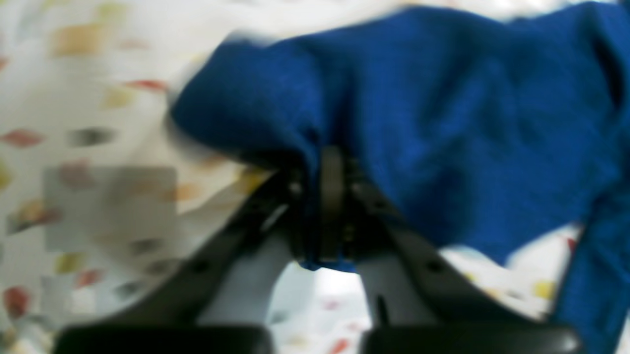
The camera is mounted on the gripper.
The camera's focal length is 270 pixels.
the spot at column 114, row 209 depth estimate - 109 millimeters
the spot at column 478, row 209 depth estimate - 133 millimeters
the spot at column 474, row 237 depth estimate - 135 millimeters
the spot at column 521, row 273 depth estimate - 154 millimeters
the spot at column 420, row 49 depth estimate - 126 millimeters
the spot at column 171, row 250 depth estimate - 115 millimeters
